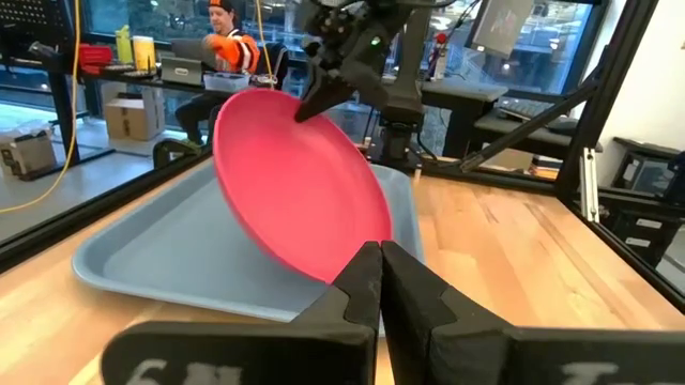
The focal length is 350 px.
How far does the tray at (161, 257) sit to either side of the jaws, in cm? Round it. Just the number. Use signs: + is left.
+22
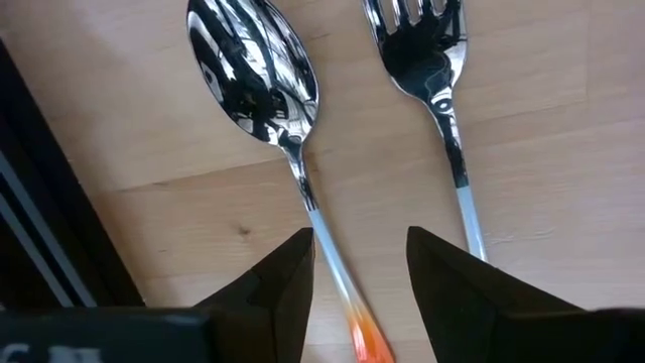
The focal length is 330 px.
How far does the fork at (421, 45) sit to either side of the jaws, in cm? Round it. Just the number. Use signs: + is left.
-2
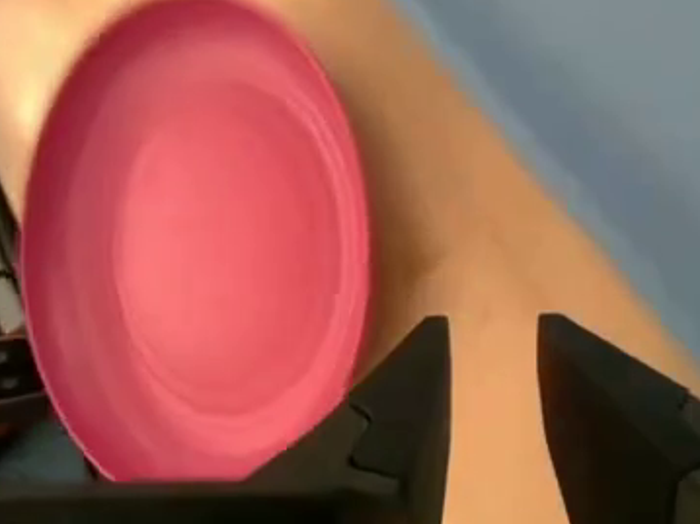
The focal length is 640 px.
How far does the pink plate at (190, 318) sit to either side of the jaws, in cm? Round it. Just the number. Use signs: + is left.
+14
